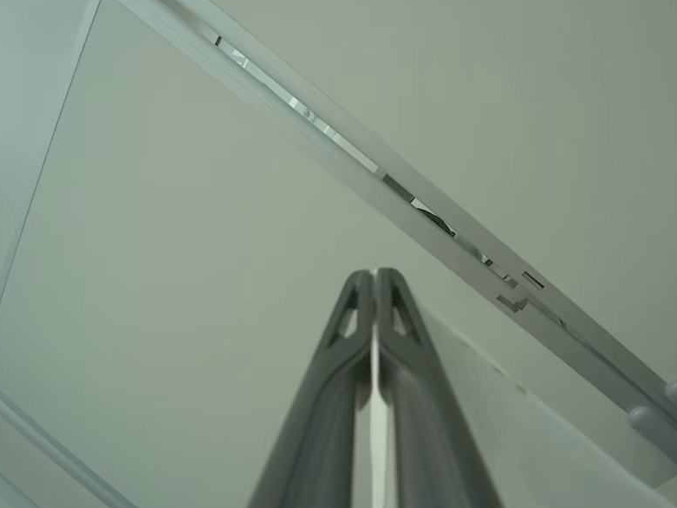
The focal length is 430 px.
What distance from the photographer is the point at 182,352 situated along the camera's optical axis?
778 millimetres

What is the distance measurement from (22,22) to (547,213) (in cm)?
80.9

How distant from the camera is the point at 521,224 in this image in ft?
1.775

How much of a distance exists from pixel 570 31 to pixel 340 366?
1.748 feet

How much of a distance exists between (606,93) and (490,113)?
128 millimetres

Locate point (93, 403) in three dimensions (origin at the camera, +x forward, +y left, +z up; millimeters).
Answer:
(879, 487, -298)

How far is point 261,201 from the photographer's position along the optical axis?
0.646 metres

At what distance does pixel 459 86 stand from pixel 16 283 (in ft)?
2.833

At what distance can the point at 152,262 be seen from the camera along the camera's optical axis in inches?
29.12

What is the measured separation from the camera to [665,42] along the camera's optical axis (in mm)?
429

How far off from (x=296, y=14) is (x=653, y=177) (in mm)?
481

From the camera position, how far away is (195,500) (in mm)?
886

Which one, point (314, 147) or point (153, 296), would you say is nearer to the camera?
point (314, 147)

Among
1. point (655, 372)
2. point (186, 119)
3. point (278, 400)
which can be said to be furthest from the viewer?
point (278, 400)

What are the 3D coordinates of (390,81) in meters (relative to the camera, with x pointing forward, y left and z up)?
(0.539, -0.068, 0.221)

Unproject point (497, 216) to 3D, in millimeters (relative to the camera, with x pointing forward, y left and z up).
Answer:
(548, -210, 50)

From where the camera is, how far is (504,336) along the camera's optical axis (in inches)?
23.37

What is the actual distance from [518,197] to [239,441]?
0.645m

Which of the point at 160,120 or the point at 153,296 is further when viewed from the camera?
the point at 153,296

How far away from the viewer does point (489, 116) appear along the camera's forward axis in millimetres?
514

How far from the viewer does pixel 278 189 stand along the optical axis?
0.633 m

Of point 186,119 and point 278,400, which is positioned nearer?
point 186,119

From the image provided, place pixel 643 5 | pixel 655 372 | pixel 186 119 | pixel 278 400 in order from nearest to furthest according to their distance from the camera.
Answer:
pixel 643 5 < pixel 655 372 < pixel 186 119 < pixel 278 400
